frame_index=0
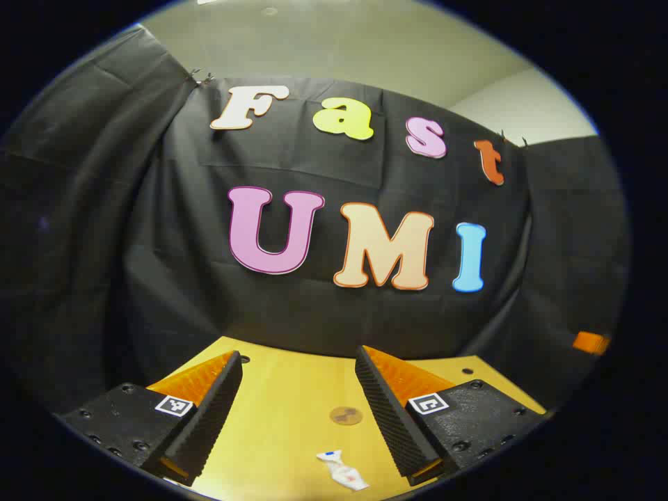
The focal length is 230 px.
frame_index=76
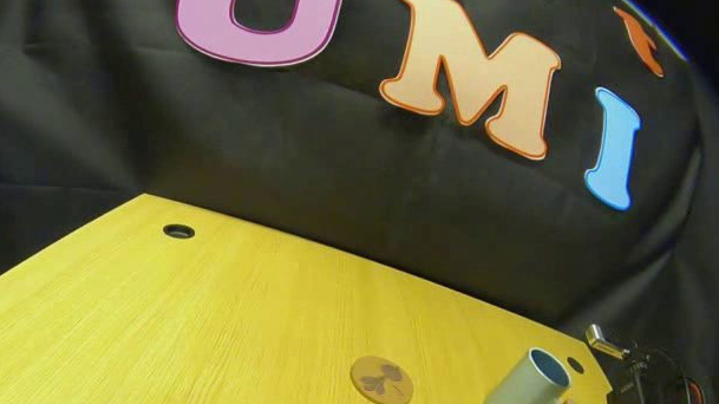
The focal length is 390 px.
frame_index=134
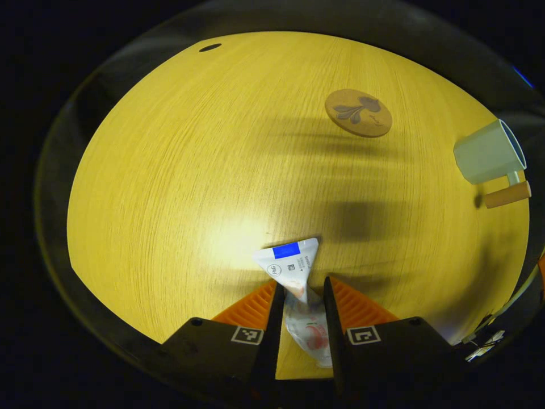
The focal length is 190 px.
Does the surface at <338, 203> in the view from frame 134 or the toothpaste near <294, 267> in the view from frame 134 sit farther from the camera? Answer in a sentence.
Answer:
Of the surface at <338, 203> in the view from frame 134 and the toothpaste near <294, 267> in the view from frame 134, the one sitting further away is the surface at <338, 203> in the view from frame 134.
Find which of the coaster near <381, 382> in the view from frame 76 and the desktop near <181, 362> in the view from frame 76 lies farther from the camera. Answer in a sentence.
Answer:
As for the coaster near <381, 382> in the view from frame 76 and the desktop near <181, 362> in the view from frame 76, the farther away is the coaster.
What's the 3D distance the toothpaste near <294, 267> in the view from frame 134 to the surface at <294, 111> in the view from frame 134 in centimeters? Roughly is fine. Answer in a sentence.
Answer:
The toothpaste near <294, 267> in the view from frame 134 and the surface at <294, 111> in the view from frame 134 are 18 centimetres apart.
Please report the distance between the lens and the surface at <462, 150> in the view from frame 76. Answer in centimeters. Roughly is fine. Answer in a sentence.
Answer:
In camera coordinates, the surface at <462, 150> in the view from frame 76 has a depth of 72 centimetres.
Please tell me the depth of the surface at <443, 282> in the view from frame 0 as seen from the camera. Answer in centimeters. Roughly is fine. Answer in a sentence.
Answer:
The depth of the surface at <443, 282> in the view from frame 0 is 79 centimetres.
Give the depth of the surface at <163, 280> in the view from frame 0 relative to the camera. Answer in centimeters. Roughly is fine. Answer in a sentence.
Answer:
Seen from the camera, the surface at <163, 280> in the view from frame 0 lies at a depth of 62 centimetres.
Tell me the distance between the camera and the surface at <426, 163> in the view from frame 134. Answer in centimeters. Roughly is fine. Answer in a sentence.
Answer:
The estimated depth of the surface at <426, 163> in the view from frame 134 from the camera is 16 centimetres.
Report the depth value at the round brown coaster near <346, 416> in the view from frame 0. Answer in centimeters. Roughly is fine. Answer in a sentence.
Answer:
Measured from the camera, the round brown coaster near <346, 416> in the view from frame 0 is 41 centimetres away.
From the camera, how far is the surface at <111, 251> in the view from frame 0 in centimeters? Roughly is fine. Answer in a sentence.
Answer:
The surface at <111, 251> in the view from frame 0 has a depth from the camera of 49 centimetres.
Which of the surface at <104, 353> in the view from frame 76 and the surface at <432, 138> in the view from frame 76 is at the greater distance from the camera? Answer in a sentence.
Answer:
Measured from the camera, the farther of the surface at <104, 353> in the view from frame 76 and the surface at <432, 138> in the view from frame 76 is the surface at <432, 138> in the view from frame 76.
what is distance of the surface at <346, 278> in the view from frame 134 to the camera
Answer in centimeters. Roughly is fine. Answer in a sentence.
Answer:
The distance between the lens and the surface at <346, 278> in the view from frame 134 is 14 centimetres.
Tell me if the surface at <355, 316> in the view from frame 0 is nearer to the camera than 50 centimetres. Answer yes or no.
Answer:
No.
